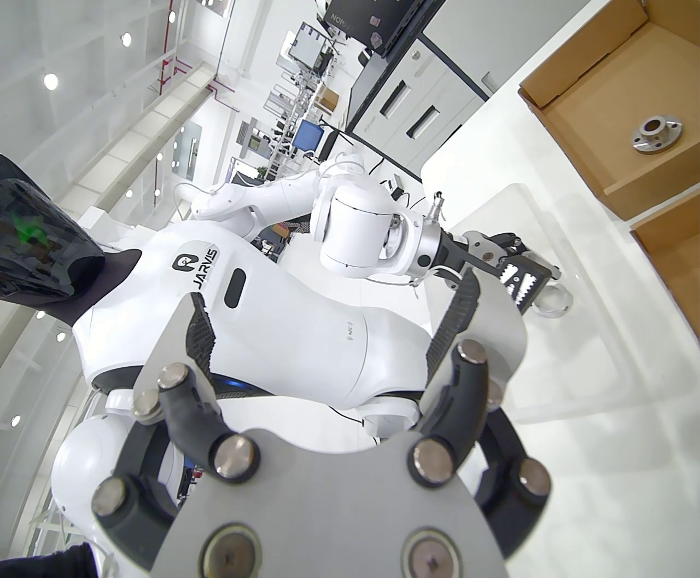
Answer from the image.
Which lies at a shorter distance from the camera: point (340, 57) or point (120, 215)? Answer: point (340, 57)
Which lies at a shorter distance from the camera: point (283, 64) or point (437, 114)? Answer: point (437, 114)
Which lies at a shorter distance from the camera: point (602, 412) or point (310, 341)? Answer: point (602, 412)
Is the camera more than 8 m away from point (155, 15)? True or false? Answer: false
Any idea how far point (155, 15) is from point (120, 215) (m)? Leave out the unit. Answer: 3.64
